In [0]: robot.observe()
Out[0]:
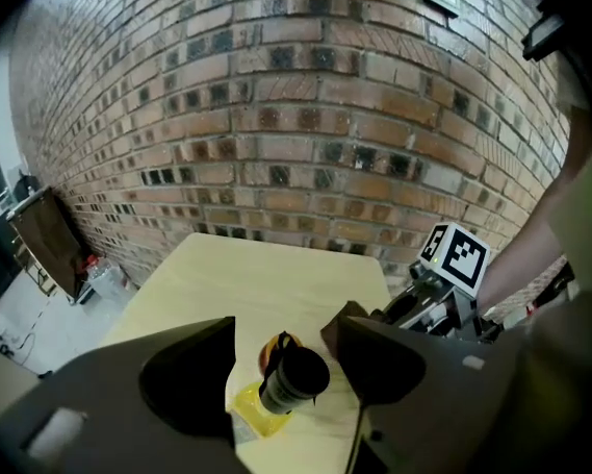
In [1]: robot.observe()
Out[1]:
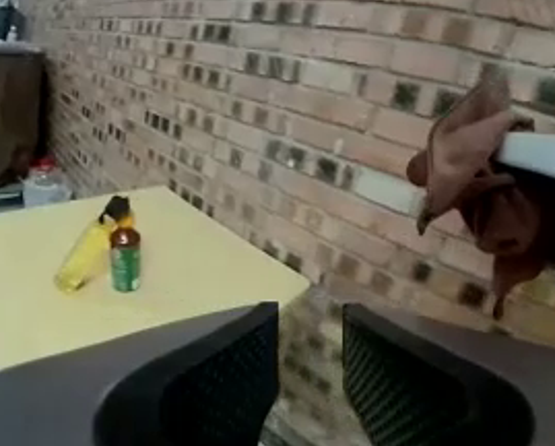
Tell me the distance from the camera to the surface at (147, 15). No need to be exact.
approximately 35 in

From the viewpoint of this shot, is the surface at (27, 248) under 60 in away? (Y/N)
Y

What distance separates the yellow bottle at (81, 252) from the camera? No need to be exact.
approximately 20 in

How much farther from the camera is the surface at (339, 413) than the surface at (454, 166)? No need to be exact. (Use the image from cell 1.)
approximately 24 in

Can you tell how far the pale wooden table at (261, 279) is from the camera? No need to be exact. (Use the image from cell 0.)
approximately 14 in

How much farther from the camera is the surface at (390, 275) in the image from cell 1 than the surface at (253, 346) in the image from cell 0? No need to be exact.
14 in

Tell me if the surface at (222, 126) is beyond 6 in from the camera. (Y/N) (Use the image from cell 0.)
Y

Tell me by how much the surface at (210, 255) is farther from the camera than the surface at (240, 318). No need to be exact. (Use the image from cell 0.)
approximately 5 in

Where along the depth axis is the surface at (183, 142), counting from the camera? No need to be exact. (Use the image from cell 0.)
approximately 12 in

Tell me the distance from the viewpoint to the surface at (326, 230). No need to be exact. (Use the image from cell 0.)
approximately 17 in

